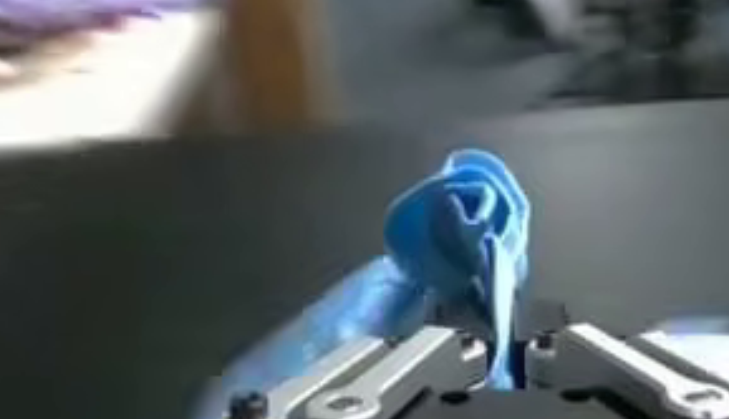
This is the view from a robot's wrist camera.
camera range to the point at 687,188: 50.5 cm
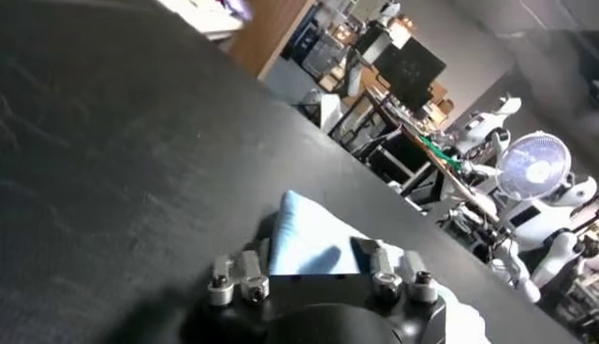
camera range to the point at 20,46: 21.5 cm
